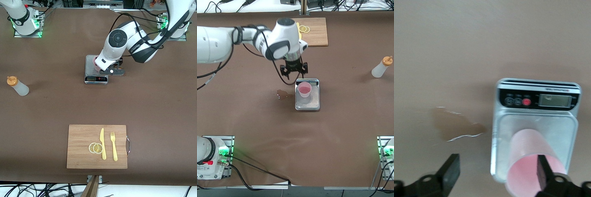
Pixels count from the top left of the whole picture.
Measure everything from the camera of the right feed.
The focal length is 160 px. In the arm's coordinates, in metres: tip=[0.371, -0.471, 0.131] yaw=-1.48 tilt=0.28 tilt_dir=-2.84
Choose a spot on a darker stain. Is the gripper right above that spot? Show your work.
Darker stain: at (454, 127)
Spot straight below the gripper: (498, 111)
Gap right in the image ≈ -0.085 m
Gap up in the image ≈ -0.037 m
Image right, in the arm's axes = (cos(yaw), sin(yaw)) = (cos(-1.48), sin(-1.48)) = (0.091, -0.996)
Image up, in the arm's axes = (-sin(yaw), cos(yaw)) = (0.996, 0.091)
Move = gap right × image right + gap up × image up = -0.085 × (0.091, -0.996) + (-0.037) × (0.996, 0.091) = (-0.045, 0.081) m
New position = tip + move = (0.371, -0.471) + (-0.045, 0.081) = (0.326, -0.390) m
Length of the move = √((-0.045)² + 0.081²) = 0.093 m
Lined up (within 0.02 m)? 0.093 ≥ 0.02, so no
